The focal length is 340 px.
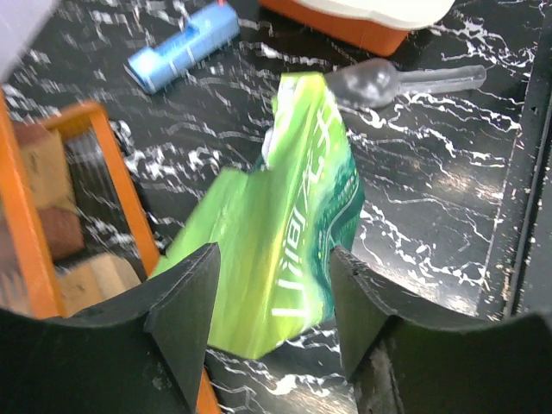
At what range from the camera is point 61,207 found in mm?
367

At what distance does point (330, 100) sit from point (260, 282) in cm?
14.5

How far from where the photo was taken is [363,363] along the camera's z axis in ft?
0.300

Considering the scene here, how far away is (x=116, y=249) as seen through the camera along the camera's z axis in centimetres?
41.2

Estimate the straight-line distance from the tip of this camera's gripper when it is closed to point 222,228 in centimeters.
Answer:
9.6

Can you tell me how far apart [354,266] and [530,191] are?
436 millimetres

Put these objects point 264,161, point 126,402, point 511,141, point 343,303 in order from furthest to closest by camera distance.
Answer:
point 511,141 > point 264,161 > point 343,303 > point 126,402

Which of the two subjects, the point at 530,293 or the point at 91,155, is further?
the point at 91,155

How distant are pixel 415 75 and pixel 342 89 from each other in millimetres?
96

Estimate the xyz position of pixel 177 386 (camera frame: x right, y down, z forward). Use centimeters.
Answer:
(-2.8, 4.9, 9.2)

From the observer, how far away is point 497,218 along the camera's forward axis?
41.5cm

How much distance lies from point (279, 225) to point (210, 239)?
59 millimetres

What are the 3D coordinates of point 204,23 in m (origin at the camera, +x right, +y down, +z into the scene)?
(-0.100, -0.257, 0.459)

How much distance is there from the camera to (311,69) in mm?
475

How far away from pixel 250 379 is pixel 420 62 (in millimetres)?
472

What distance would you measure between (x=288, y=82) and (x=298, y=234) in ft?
0.356

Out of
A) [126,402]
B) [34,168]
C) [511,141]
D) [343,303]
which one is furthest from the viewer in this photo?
[511,141]

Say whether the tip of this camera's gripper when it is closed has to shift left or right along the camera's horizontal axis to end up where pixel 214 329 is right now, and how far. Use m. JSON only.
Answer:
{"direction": "left", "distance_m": 0.037}

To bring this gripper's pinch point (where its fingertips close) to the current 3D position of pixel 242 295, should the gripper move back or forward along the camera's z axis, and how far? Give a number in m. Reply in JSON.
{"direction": "forward", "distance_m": 0.054}

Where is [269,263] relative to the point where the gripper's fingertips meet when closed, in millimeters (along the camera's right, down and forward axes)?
(-3, 12, 50)

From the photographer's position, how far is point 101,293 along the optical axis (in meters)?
0.330

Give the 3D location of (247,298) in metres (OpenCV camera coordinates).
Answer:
(-0.018, 0.053, 0.200)

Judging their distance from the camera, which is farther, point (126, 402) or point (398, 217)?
point (398, 217)

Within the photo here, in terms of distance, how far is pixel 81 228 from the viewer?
16.53 inches

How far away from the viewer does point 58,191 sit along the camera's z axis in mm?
356

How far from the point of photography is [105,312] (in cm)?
7.2

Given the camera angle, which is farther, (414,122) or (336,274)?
(414,122)
